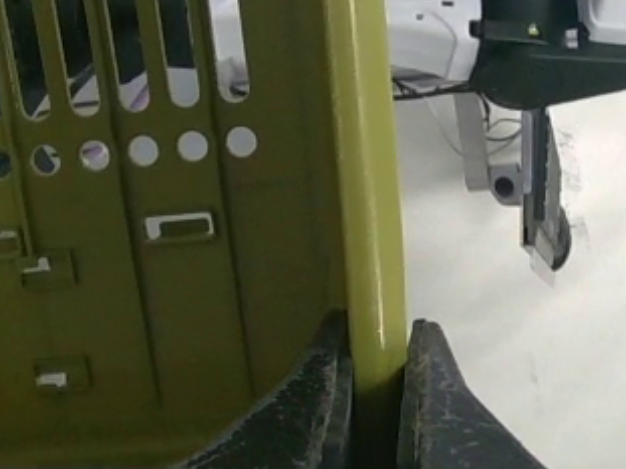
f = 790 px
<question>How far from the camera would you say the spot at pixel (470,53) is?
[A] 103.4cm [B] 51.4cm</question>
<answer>B</answer>
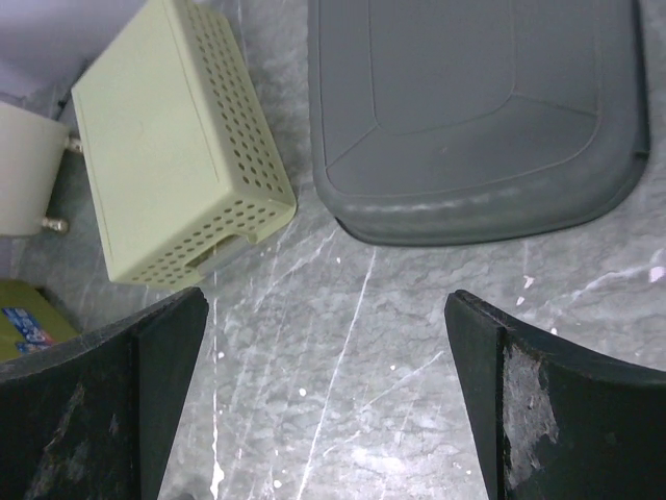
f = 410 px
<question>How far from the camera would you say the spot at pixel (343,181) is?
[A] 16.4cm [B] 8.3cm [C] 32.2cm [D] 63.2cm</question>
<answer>C</answer>
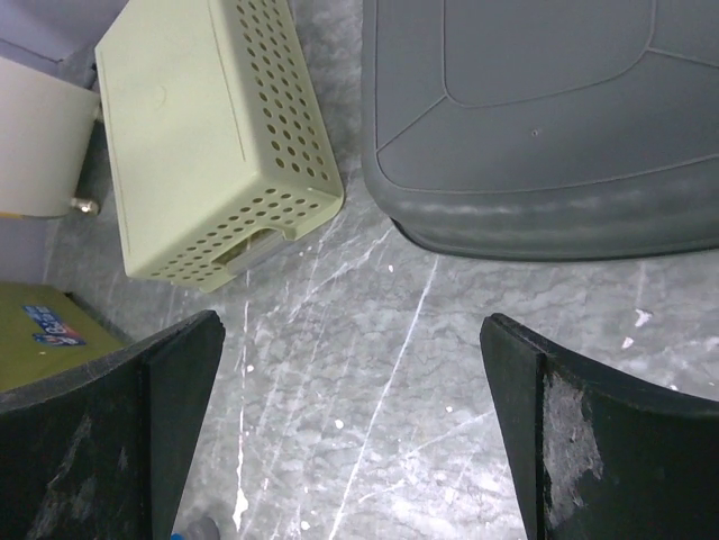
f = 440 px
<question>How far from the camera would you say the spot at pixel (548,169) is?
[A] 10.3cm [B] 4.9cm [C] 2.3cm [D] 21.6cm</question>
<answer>D</answer>
